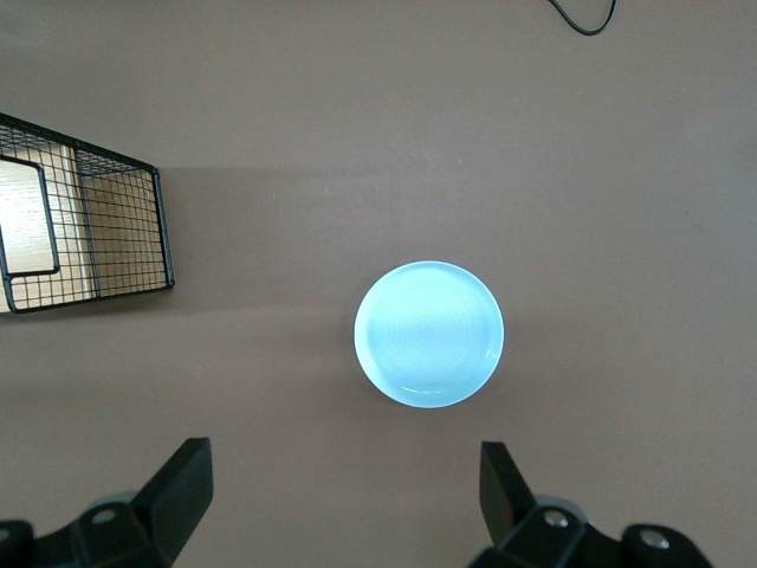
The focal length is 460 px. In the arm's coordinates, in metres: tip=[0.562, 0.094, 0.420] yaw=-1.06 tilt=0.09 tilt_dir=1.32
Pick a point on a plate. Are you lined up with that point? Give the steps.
Plate: pixel (429, 326)
Going straight down, the gripper lands at: (390, 313)
Error right in the picture ~ 0.049 m
Error up in the picture ~ -0.016 m
Picture right, in the arm's axes = (cos(yaw), sin(yaw)) = (cos(-1.06), sin(-1.06)) = (0.489, -0.872)
Picture up, in the arm's axes = (-sin(yaw), cos(yaw)) = (0.872, 0.489)
Move = error right * picture right + error up * picture up = 0.049 * (0.489, -0.872) + (-0.016) * (0.872, 0.489) = (0.010, -0.051) m
New position = tip + move = (0.562, 0.094) + (0.010, -0.051) = (0.572, 0.043) m
Distance to move = sqrt(0.010**2 + (-0.051)**2) = 0.052 m
Lined up (within 0.02 m)? 0.052 >= 0.02, so no
